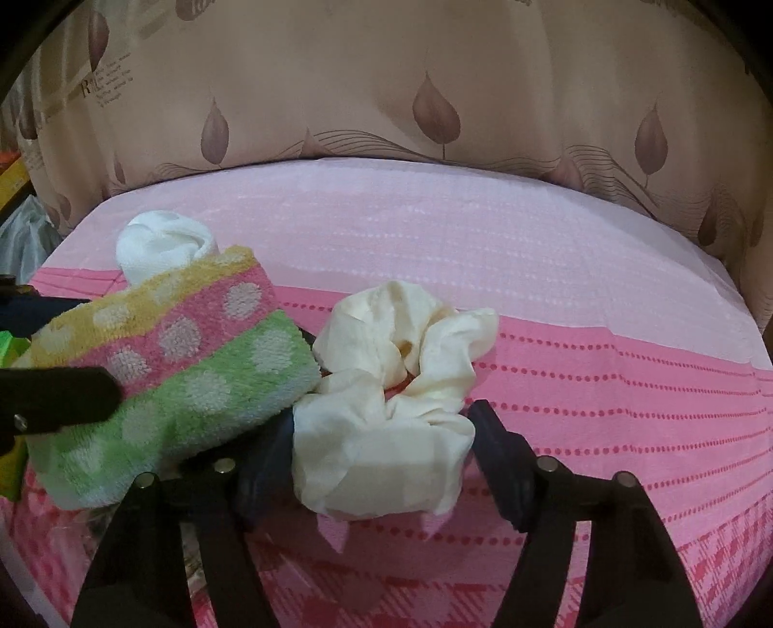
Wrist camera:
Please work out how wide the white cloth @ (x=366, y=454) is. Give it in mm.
53mm
